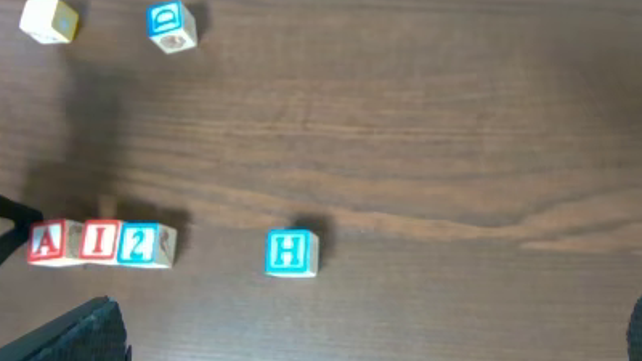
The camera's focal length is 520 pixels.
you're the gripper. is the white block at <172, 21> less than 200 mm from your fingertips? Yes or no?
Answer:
No
